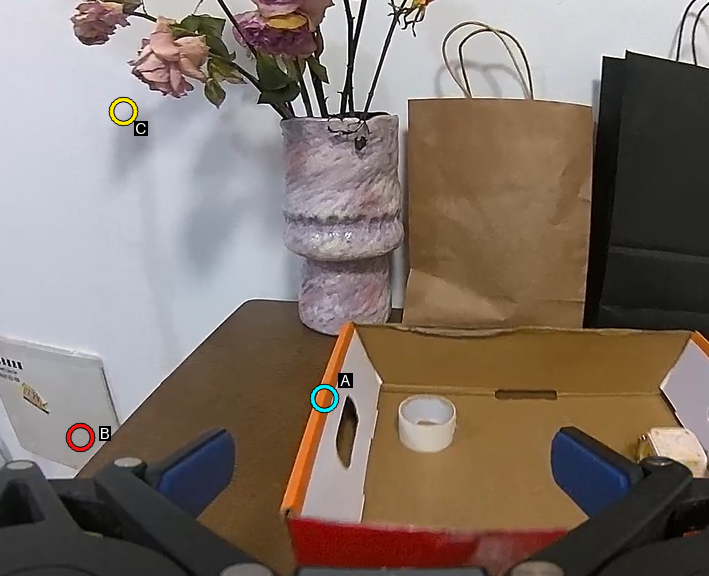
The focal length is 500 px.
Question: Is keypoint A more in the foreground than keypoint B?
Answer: yep

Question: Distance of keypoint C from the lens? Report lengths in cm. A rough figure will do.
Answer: roughly 64 centimeters

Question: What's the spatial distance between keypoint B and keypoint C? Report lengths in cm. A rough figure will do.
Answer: roughly 67 centimeters

